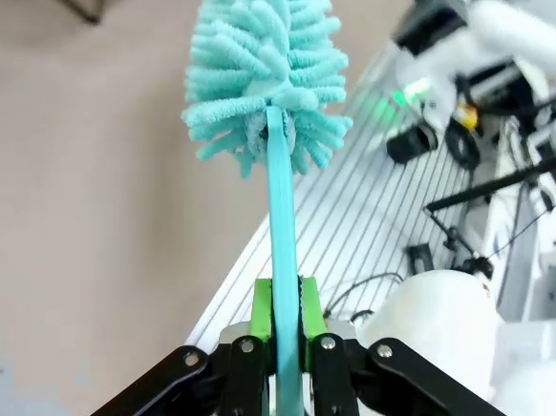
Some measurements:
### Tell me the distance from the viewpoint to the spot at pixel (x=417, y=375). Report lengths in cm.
around 8.2 centimetres

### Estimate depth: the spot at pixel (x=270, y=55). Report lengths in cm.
around 13.1 centimetres

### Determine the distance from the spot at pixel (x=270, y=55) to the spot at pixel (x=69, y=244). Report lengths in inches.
around 13.1 inches

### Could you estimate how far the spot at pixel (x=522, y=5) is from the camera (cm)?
around 191.0 centimetres

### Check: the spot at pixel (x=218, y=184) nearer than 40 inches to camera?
yep

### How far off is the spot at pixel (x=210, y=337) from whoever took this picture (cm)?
around 51.4 centimetres

